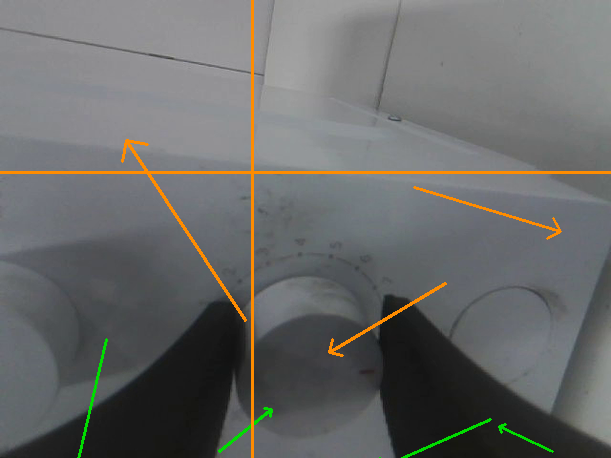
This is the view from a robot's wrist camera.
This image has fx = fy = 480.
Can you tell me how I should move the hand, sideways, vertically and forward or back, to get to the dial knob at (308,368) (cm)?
right 0 centimeters, down 0 centimeters, back 1 centimeter
